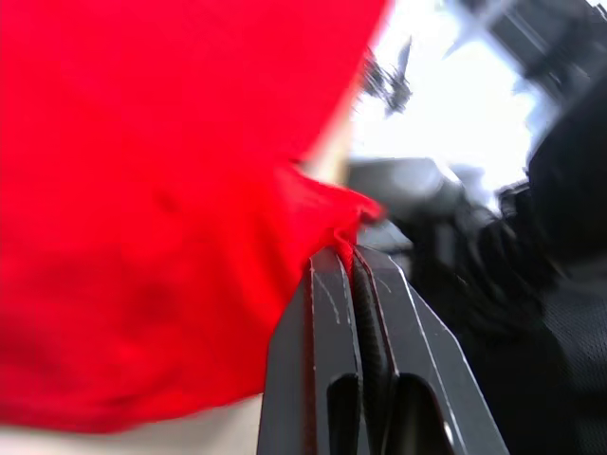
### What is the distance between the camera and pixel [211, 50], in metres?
Maybe 0.204 metres.

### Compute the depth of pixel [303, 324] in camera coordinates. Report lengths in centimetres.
6.6 centimetres or so.

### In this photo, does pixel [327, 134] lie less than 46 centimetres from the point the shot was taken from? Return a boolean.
True

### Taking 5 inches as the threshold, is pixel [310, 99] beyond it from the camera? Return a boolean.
True

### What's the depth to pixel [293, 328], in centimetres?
Close to 6.6 centimetres.

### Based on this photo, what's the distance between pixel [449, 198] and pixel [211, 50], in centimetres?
It's about 29.8 centimetres.

